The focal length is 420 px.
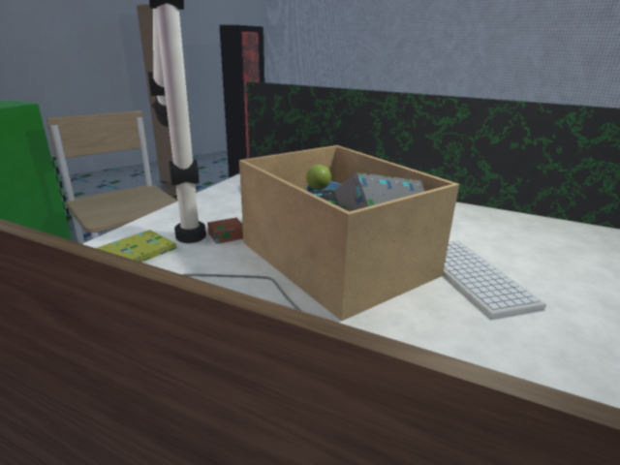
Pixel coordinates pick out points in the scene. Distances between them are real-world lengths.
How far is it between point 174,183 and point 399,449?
833 millimetres

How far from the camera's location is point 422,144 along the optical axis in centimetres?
137.2

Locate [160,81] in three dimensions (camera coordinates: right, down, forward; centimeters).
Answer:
(-38.0, -38.3, 105.5)

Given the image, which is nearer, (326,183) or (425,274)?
(425,274)

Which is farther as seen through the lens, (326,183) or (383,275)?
(326,183)

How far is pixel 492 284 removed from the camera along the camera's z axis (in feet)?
2.924

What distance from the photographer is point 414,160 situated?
1403 millimetres

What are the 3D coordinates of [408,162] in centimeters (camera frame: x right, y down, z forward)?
(33.5, -23.9, 141.4)

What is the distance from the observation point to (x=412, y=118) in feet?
4.447

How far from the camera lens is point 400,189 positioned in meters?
0.847

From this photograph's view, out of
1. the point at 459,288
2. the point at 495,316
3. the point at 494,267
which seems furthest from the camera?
the point at 494,267

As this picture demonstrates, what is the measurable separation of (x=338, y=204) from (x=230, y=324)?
484 millimetres

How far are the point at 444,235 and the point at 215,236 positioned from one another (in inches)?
21.92

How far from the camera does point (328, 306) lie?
32.08 inches

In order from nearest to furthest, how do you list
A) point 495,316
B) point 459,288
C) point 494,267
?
point 495,316
point 459,288
point 494,267

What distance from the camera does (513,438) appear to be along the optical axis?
0.959 feet

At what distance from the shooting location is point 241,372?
39.7 centimetres

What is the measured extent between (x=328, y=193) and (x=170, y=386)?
578 mm

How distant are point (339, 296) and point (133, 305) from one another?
0.421m

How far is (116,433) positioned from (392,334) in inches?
18.29

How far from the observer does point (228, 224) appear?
1107 millimetres

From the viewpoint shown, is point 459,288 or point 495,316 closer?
point 495,316

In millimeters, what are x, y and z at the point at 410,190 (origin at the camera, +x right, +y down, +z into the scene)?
(210, -88, 868)
